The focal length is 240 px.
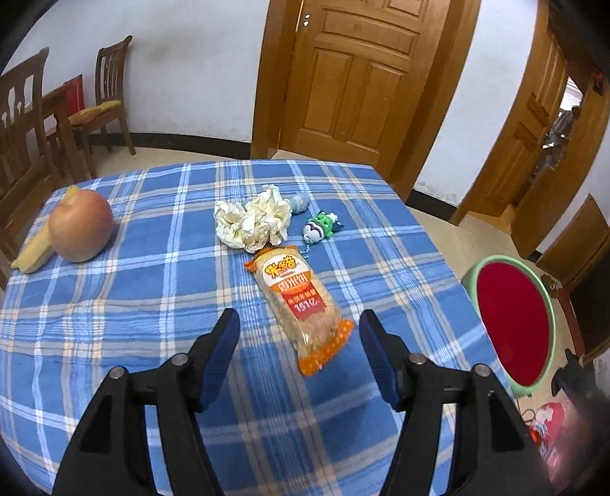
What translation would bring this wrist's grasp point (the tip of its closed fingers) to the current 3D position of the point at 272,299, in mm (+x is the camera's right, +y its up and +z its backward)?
(-21, 1, -38)

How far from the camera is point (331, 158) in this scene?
1459mm

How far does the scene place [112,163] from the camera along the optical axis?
1.20m

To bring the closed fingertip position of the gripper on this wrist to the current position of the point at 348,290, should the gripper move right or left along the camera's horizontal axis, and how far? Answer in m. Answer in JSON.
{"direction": "right", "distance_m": 0.040}

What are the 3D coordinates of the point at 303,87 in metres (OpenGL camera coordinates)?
(0.009, 0.990, -1.159)

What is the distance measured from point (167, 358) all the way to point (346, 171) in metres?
0.33

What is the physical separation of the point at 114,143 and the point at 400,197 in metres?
2.23

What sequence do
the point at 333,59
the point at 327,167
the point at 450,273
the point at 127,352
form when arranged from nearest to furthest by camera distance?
the point at 127,352 → the point at 450,273 → the point at 327,167 → the point at 333,59

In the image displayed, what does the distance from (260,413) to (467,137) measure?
140.4 centimetres

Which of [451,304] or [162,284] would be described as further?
[451,304]

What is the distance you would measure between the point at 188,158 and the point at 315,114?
0.86 metres

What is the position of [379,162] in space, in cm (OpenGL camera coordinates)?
(50.4, 58.6, -138.6)

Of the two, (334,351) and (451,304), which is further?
(451,304)

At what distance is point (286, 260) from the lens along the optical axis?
0.18 m

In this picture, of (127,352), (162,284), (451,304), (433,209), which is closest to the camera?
(127,352)

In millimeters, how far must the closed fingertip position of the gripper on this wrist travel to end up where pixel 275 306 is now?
41

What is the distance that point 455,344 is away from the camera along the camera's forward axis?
0.18 metres

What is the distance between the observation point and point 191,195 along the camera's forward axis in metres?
0.24

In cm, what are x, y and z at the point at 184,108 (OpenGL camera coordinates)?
(-74.2, 90.4, -113.5)

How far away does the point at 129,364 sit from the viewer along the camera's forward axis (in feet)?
0.39

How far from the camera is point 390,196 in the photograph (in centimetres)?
32.0

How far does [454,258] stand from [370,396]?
4.145 ft

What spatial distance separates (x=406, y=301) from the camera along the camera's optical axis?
0.20 metres

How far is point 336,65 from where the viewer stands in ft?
3.32

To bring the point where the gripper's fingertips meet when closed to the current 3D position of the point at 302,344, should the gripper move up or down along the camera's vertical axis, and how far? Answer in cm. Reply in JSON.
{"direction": "down", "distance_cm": 2.5}

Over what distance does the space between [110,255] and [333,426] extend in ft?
0.79

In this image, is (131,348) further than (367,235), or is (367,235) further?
(367,235)
